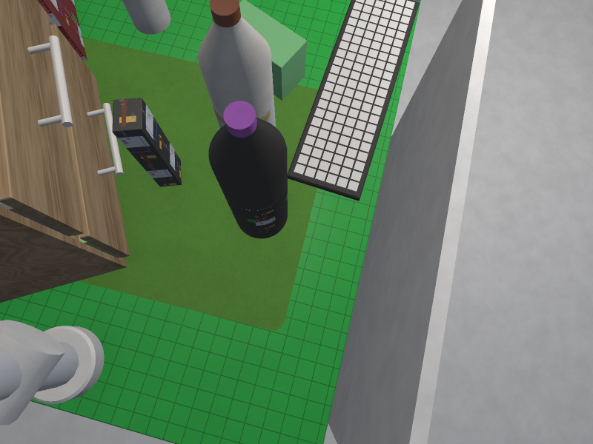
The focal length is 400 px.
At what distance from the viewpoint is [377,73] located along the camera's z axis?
726 millimetres

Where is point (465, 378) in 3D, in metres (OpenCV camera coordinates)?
(0.509, 0.471, 1.187)

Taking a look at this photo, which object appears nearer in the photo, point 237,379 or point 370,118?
point 237,379

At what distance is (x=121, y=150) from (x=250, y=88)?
335 millimetres

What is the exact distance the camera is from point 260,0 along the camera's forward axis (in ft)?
2.584

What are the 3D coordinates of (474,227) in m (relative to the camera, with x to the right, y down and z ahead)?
(0.592, 0.019, 1.317)

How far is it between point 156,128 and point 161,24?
1.038 ft

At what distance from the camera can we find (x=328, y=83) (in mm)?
718

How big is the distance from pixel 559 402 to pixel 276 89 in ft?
3.999

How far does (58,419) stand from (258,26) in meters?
1.190

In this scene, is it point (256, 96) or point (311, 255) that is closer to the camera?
point (256, 96)

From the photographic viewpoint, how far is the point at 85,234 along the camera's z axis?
503mm

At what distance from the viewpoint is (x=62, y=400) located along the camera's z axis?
551 millimetres

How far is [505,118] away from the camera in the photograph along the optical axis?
1432 millimetres

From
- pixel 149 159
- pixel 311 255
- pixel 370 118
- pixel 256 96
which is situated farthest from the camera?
pixel 370 118

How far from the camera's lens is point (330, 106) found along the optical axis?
0.705 meters

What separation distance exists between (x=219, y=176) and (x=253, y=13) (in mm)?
380

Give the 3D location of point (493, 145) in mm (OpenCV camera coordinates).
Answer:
(698, -272, 1402)

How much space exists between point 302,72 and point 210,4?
33.9 centimetres

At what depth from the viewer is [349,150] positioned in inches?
26.85

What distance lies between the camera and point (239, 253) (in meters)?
0.646

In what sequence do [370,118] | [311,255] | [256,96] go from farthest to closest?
[370,118] → [311,255] → [256,96]

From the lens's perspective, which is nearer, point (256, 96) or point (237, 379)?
point (256, 96)
